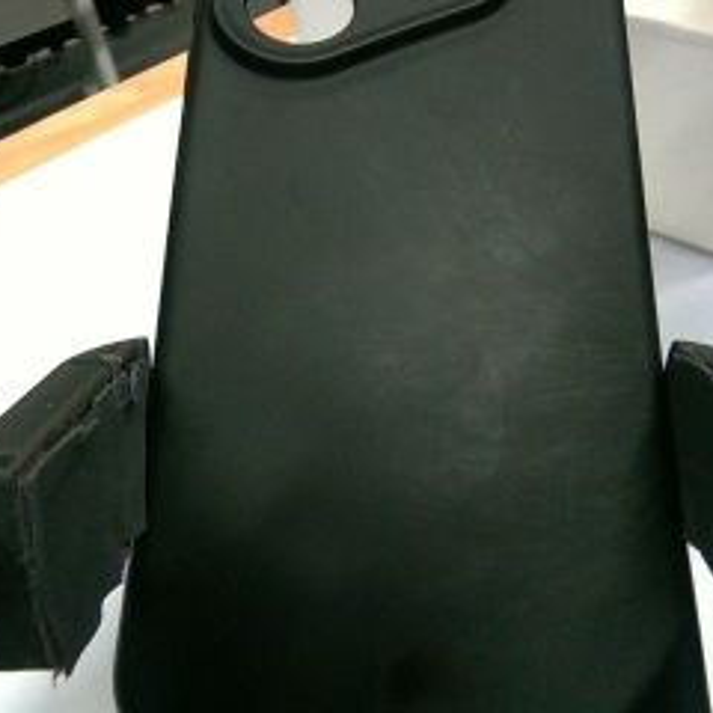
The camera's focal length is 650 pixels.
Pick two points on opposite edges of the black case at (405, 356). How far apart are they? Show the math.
Physical span ≈ 6.6 cm
Edges: (158, 356), (658, 356)
Span in pixels = 658 - 158 = 500 px
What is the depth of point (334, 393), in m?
0.082
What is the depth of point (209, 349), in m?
0.083
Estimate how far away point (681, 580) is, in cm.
8.0
